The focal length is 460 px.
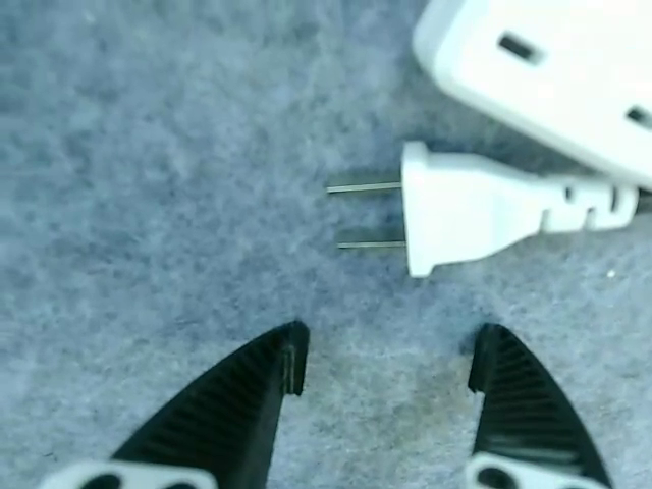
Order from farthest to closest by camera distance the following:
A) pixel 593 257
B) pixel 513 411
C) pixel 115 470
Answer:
pixel 593 257 > pixel 513 411 > pixel 115 470

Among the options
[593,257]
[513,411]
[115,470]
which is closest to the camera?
[115,470]

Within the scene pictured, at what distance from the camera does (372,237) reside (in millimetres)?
108

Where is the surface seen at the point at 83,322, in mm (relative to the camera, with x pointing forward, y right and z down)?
(119, -66, 20)

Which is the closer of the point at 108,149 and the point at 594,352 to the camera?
the point at 108,149

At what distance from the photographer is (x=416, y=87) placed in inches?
3.53

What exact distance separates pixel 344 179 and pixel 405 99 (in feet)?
0.07

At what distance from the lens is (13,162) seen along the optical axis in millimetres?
96

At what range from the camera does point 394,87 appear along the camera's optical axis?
90 millimetres

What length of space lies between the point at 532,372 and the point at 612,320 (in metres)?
0.04

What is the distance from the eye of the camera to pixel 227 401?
0.303 ft

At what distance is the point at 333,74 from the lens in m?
0.09

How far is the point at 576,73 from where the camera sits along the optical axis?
0.07 m

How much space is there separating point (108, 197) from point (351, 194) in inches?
2.10

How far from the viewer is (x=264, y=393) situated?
97mm

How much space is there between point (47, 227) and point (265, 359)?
0.06 metres

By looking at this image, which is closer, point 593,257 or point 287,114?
point 287,114

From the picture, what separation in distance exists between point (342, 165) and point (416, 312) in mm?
46

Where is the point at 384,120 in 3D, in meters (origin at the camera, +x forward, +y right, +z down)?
(0.093, 0.009, -0.025)

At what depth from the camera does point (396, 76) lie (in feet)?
0.29

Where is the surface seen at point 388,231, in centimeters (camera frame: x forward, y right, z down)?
(10.7, 1.2, -0.3)

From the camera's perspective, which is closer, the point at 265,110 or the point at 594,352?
the point at 265,110
